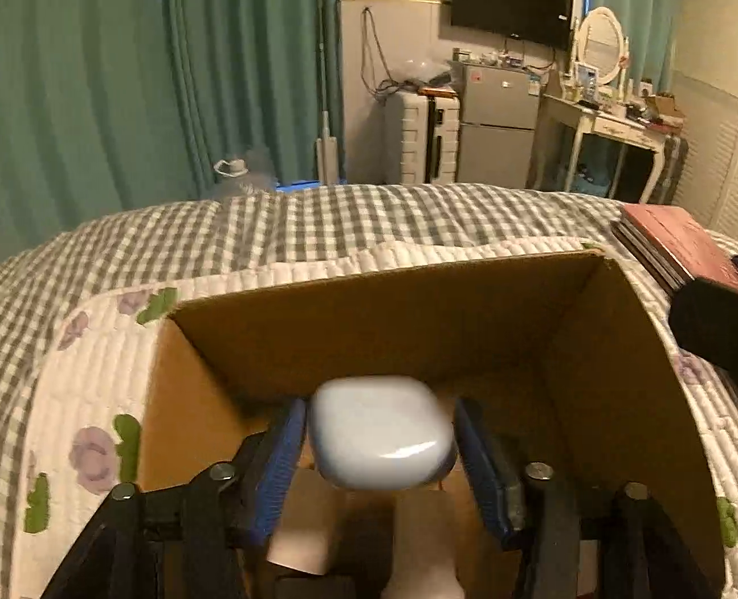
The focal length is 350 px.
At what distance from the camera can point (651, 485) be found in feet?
0.364

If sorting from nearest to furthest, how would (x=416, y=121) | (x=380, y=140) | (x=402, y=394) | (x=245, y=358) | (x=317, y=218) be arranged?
(x=402, y=394)
(x=245, y=358)
(x=317, y=218)
(x=416, y=121)
(x=380, y=140)

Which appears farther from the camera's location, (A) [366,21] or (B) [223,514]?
(A) [366,21]

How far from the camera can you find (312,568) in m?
0.121

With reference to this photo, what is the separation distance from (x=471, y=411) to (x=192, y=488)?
8.2 centimetres

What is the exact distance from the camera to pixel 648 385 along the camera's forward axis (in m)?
0.125

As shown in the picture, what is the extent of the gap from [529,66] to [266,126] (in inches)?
60.28

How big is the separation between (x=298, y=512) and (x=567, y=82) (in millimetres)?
2129

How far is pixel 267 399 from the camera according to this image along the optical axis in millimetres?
210

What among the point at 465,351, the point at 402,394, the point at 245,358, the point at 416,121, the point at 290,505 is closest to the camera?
the point at 402,394

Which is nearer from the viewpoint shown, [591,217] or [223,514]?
[223,514]

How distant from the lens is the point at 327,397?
0.112m

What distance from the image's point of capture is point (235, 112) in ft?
5.464

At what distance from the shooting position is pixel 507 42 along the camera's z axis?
1.437 meters

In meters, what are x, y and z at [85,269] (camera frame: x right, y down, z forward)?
(-0.302, -0.036, 0.282)

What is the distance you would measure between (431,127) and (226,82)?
1141 mm

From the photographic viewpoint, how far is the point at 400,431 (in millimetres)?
100

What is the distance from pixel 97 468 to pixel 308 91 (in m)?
1.966

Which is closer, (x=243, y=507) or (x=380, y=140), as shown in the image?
(x=243, y=507)

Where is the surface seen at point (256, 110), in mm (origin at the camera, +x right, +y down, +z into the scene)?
(-624, -1054, 1676)

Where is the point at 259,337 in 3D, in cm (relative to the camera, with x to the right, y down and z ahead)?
(-5.2, 1.8, 16.2)

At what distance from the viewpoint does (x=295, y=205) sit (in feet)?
1.221

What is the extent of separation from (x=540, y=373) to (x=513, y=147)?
164.0 cm
